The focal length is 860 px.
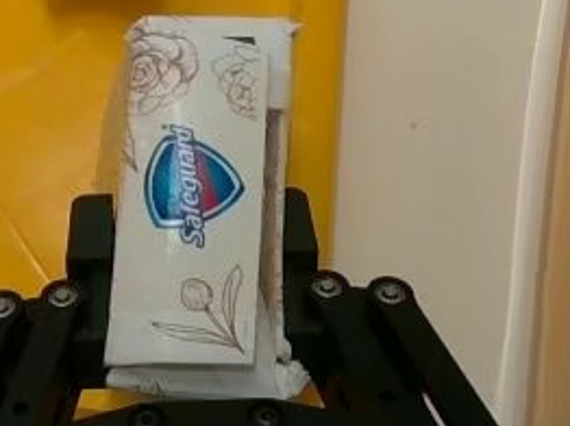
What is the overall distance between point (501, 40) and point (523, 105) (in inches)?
0.97

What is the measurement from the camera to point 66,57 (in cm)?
27.7

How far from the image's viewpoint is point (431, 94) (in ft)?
0.937

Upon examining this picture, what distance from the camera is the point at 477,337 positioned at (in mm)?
260

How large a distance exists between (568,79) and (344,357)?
0.166m

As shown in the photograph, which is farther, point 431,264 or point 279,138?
point 431,264

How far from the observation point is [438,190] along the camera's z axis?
27.5cm

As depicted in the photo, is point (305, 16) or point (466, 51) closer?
point (305, 16)

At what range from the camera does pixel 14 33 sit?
0.278 m

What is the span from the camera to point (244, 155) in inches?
6.10

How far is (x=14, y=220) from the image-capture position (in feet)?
0.842

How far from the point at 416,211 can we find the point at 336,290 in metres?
0.118

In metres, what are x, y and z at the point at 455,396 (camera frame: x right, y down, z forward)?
(0.026, 0.028, 0.145)

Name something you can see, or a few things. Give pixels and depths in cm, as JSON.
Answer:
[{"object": "clamped patterned cardboard box", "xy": [196, 151], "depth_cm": 15.5}]

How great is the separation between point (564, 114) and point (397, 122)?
0.051 m

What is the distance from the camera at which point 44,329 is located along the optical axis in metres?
0.145

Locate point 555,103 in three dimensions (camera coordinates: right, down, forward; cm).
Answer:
(8.6, -3.6, 28.8)

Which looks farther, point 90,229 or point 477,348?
point 477,348
